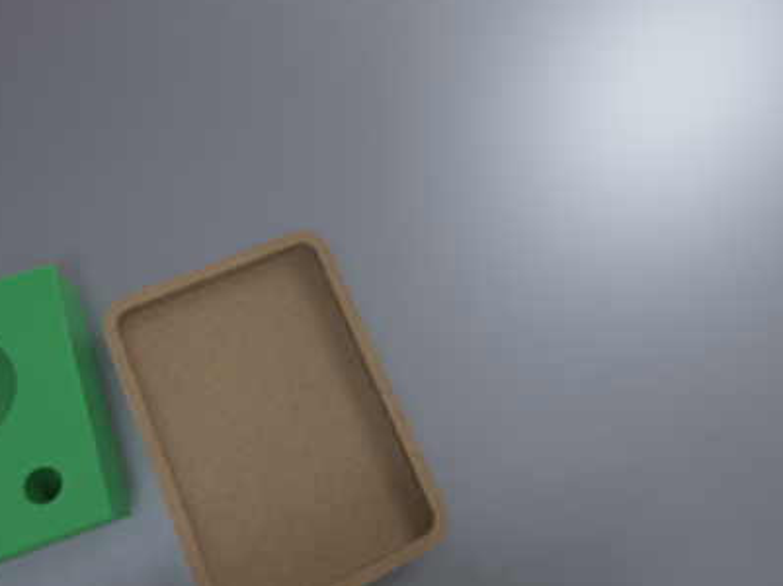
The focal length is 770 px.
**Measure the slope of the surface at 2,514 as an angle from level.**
0°.

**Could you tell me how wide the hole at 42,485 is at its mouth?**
0.8 cm.

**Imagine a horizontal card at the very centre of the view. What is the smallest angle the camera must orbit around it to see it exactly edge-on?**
74°.

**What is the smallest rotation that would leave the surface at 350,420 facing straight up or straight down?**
0°.

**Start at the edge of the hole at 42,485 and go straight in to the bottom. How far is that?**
1.6 cm.

